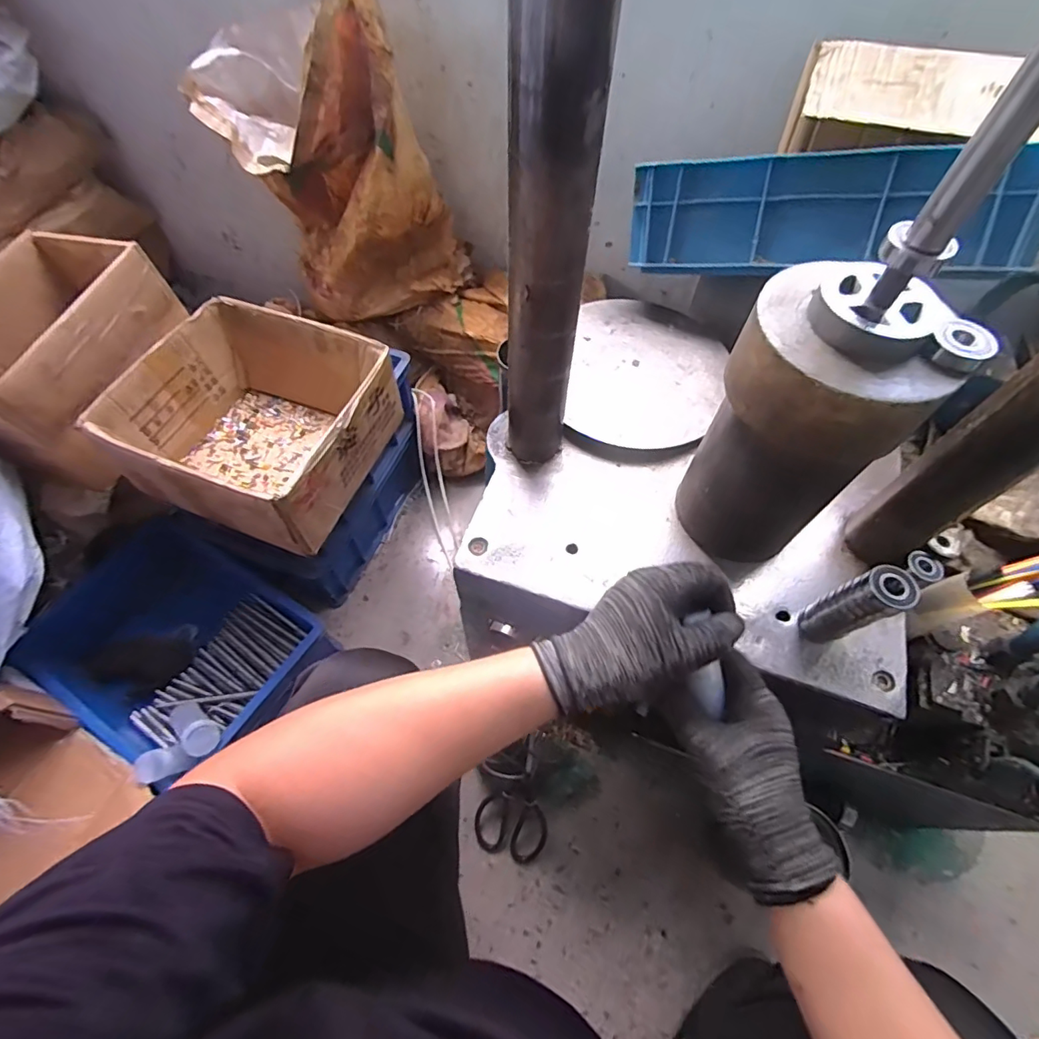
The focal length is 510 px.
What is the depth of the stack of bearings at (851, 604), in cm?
47.0
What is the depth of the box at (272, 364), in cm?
73.8
